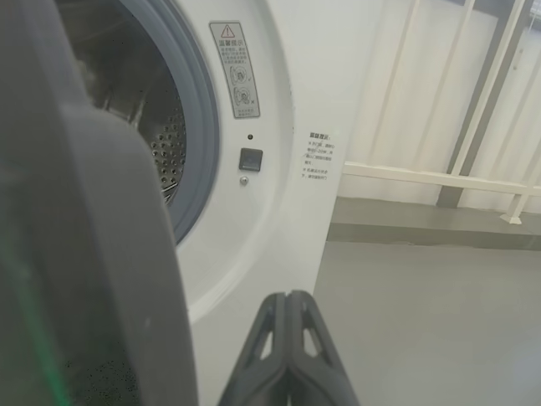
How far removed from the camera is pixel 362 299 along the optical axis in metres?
0.983

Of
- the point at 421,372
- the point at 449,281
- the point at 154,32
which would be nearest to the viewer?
the point at 154,32

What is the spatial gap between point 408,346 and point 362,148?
2.284 ft

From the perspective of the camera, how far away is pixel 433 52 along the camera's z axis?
1.266 m

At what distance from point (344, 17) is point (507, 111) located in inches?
48.52

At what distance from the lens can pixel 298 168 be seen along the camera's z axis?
388 mm

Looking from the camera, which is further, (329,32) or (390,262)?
(390,262)

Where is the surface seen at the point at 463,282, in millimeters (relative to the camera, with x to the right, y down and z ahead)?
(548, 227, 1135)

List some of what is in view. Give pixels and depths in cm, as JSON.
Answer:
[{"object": "white railing", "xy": [528, 75], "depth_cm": 128.3}]

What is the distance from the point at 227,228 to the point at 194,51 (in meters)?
0.162

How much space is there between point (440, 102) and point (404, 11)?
316 mm

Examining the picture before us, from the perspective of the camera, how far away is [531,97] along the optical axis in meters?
1.314

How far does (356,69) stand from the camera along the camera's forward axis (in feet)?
1.187

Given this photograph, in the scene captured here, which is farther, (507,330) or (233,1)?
(507,330)

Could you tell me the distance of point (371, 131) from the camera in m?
1.336

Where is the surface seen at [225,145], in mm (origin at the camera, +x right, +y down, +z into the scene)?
(-41, -51, 377)

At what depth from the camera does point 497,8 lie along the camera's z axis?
124.7 centimetres

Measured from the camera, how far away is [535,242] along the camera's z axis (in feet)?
4.586
